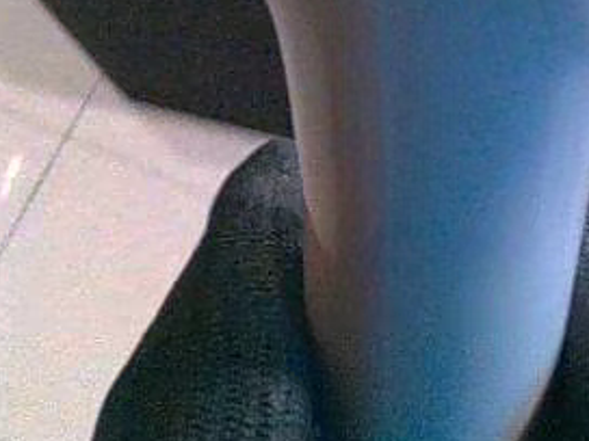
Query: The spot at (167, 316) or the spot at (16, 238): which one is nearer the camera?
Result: Going with the spot at (167, 316).
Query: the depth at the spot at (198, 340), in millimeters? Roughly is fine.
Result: It's 63 mm away.
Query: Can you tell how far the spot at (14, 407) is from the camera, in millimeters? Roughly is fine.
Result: Roughly 910 mm.
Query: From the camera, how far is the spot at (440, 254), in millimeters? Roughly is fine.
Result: 56 mm, roughly.
